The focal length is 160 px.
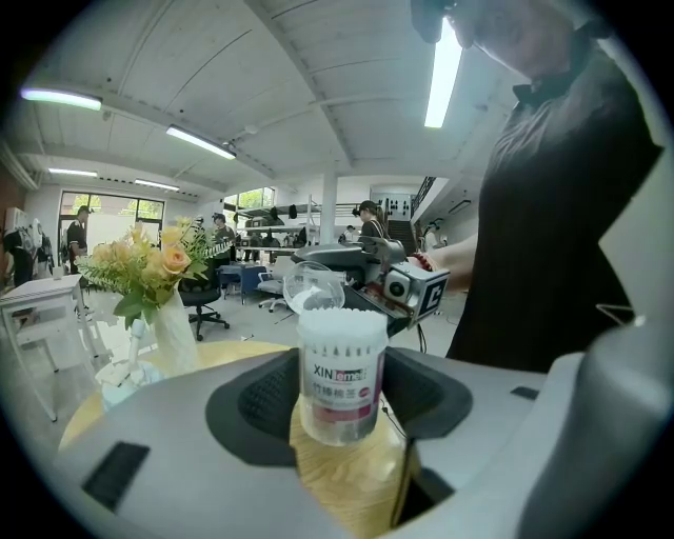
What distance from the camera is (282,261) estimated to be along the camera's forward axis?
8.959 ft

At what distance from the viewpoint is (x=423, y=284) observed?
14.9cm

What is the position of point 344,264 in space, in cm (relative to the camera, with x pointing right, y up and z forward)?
(0.8, 0.7, 16.4)

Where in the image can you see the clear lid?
(313, 284)

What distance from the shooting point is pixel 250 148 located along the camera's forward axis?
2.306 metres

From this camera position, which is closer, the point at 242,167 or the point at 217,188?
the point at 242,167

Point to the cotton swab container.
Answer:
(339, 398)

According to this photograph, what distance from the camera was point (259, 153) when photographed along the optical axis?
2491 mm

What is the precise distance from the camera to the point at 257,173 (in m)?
2.963

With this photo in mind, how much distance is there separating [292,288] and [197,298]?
1.963 m

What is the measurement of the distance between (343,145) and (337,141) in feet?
0.885

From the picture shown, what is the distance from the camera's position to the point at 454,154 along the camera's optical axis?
1999mm

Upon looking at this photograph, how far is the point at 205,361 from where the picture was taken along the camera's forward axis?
0.943 feet

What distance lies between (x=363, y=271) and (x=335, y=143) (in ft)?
8.783

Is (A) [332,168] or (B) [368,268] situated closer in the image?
(B) [368,268]

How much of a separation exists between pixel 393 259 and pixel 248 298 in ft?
10.921

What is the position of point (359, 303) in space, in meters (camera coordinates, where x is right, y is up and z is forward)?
(0.027, -0.039, 0.187)

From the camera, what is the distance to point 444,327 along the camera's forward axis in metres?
2.203

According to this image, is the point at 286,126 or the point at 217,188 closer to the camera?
the point at 286,126
